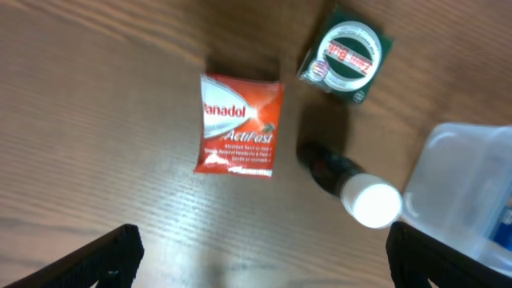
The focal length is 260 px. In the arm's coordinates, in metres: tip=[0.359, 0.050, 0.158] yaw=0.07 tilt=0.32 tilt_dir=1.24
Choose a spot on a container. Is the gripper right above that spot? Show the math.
Container: pixel (458, 209)
Going straight down, the gripper lands at: (238, 159)
Error right in the picture ~ 0.178 m
Error up in the picture ~ -0.037 m
Picture right, in the arm's axes = (cos(yaw), sin(yaw)) = (cos(0.07), sin(0.07)) = (0.998, 0.070)
Picture up, in the arm's axes = (-sin(yaw), cos(yaw)) = (-0.070, 0.998)
Move = error right * picture right + error up * picture up = 0.178 * (0.998, 0.070) + (-0.037) * (-0.070, 0.998) = (0.180, -0.024) m
Target = tip + move = (0.359, 0.050) + (0.180, -0.024) = (0.539, 0.026) m
Length of the move = sqrt(0.180**2 + (-0.024)**2) = 0.182 m
Lined up (within 0.02 m)? 0.182 >= 0.02, so no
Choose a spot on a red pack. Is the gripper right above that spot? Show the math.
Red pack: pixel (242, 102)
Going straight down, the gripper lands at: (238, 159)
Error right in the picture ~ 0.004 m
Error up in the picture ~ 0.048 m
Picture right, in the arm's axes = (cos(yaw), sin(yaw)) = (cos(0.07), sin(0.07)) = (0.998, 0.070)
Picture up, in the arm's axes = (-sin(yaw), cos(yaw)) = (-0.070, 0.998)
Move = error right * picture right + error up * picture up = 0.004 * (0.998, 0.070) + 0.048 * (-0.070, 0.998) = (0.001, 0.048) m
Target = tip + move = (0.359, 0.050) + (0.001, 0.048) = (0.360, 0.098) m
Length of the move = sqrt(0.001**2 + 0.048**2) = 0.048 m
Lined up (within 0.02 m)? 0.048 >= 0.02, so no
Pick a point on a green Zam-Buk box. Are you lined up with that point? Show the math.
Green Zam-Buk box: pixel (347, 53)
Going straight down, the gripper lands at: (238, 159)
Error right in the picture ~ 0.095 m
Error up in the picture ~ 0.091 m
Picture right, in the arm's axes = (cos(yaw), sin(yaw)) = (cos(0.07), sin(0.07)) = (0.998, 0.070)
Picture up, in the arm's axes = (-sin(yaw), cos(yaw)) = (-0.070, 0.998)
Move = error right * picture right + error up * picture up = 0.095 * (0.998, 0.070) + 0.091 * (-0.070, 0.998) = (0.088, 0.097) m
Target = tip + move = (0.359, 0.050) + (0.088, 0.097) = (0.447, 0.147) m
Length of the move = sqrt(0.088**2 + 0.097**2) = 0.131 m
Lined up (within 0.02 m)? 0.131 >= 0.02, so no
